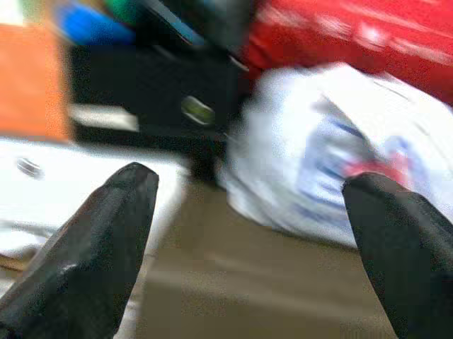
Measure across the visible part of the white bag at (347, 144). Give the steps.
Actual span ≈ 21.4 cm
Endpoints: (327, 240), (362, 74)
Span in the image = √((362 − 327)² + (240 − 74)²) = 170 px
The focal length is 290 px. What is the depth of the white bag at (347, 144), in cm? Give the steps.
Depth = focal length × actual span ÷ span in the image = 290 × 21.4 ÷ 170 = 36.5 cm
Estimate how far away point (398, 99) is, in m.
0.354
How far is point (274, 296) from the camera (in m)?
0.252
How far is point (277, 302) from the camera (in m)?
0.250
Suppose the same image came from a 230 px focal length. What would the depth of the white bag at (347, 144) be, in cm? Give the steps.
Depth = focal length × actual span ÷ span in the image = 230 × 21.4 ÷ 170 = 29.0 cm
